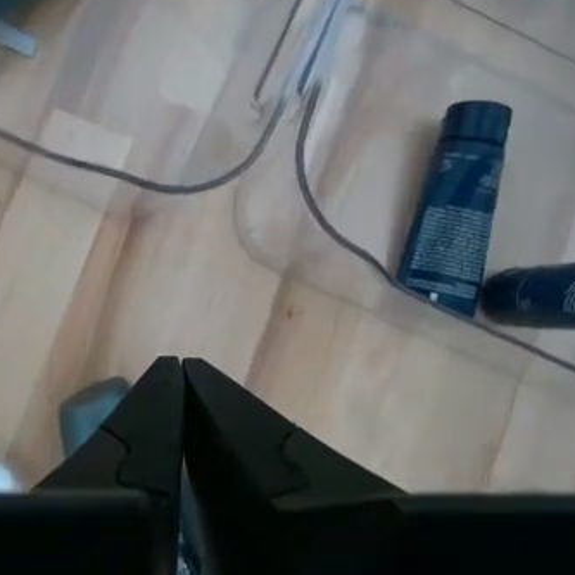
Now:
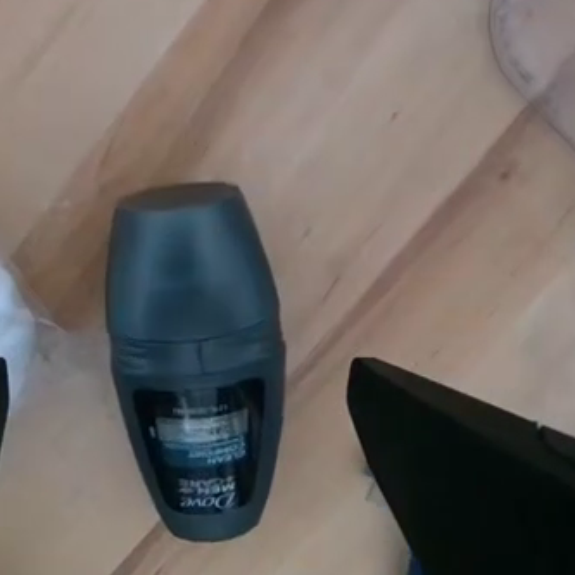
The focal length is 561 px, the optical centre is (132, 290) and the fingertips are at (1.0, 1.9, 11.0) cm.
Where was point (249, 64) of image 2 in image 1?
[117, 299]
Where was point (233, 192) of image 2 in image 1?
[123, 381]
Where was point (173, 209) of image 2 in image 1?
[92, 402]
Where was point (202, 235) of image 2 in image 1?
[112, 412]
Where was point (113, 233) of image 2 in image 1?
[60, 425]
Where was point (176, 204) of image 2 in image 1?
[94, 398]
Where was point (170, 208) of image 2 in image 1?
[90, 401]
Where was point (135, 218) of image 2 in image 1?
[71, 413]
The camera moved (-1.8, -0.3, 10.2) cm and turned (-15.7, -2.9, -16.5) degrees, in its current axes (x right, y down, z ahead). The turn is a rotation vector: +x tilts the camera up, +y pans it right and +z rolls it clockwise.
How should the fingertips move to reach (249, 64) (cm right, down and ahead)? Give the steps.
In image 1: (117, 299)
Lens distortion: small
With the camera's turn undone = (117, 299) rotated by (15.7, 2.9, 16.5) degrees = (166, 143)
Parallax in x = 166 - 249 = -83 px
Pixels from centre = 166 - 132 = 34 px
Depth = (focal length * move right - pixels from centre * move ahead) / parallax = (561 * (-1.8) - 34 * 10.2) / (-83) = (-1009.8 - 346.8) / (-83) = -1356.6 / (-83) = 16.3 cm
Right of the camera = (x - centre x) * depth / focal length = (249 - 132) * 16.3 / 561 = 3.4 cm
Down from the camera = (y - centre y) * depth / focal length = (64 - 290) * 16.3 / 561 = -6.6 cm
From the fingertips = (right, down, depth) - fingertips = (3.4, -6.6, 16.3) - (1.0, 1.9, 11.0) = (2.4, -8.5, 5.3) cm
Between the fingers? no
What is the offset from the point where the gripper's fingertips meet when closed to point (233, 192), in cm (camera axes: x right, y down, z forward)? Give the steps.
In image 1: (123, 381)
Lens distortion: small
With the camera's turn undone = (123, 381) rotated by (15.7, 2.9, 16.5) degrees = (148, 226)
Parallax in x = 148 - 233 = -85 px
Pixels from centre = 148 - 132 = 16 px
Depth = (focal length * move right - pixels from centre * move ahead) / parallax = (561 * (-1.8) - 16 * 10.2) / (-85) = (-1009.8 - 163.2) / (-85) = -1173 / (-85) = 13.8 cm
Right of the camera = (x - centre x) * depth / focal length = (233 - 132) * 13.8 / 561 = 2.5 cm
Down from the camera = (y - centre y) * depth / focal length = (192 - 290) * 13.8 / 561 = -2.4 cm
From the fingertips = (right, down, depth) - fingertips = (2.5, -2.4, 13.8) - (1.0, 1.9, 11.0) = (1.5, -4.3, 2.8) cm
Between the fingers? no
